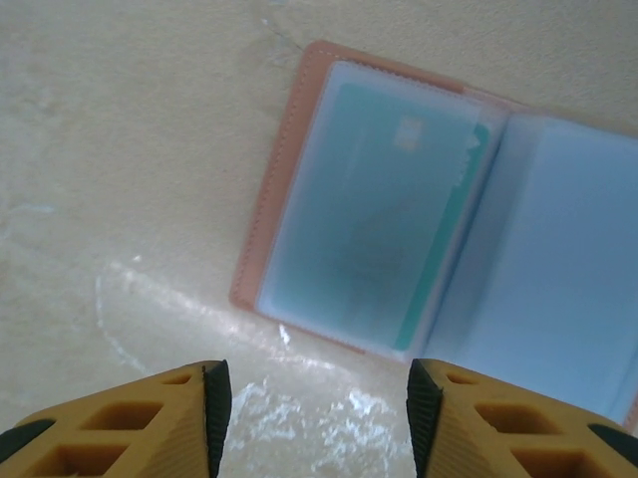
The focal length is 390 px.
Give the two-axis move, ignoring depth, that centers the gripper on the teal credit card near x=393, y=159. Measure in centimetres.
3 centimeters to the right; 3 centimeters up

How far must you still advance to be level with the teal credit card near x=393, y=159? Measure in centimetres.
7 centimeters

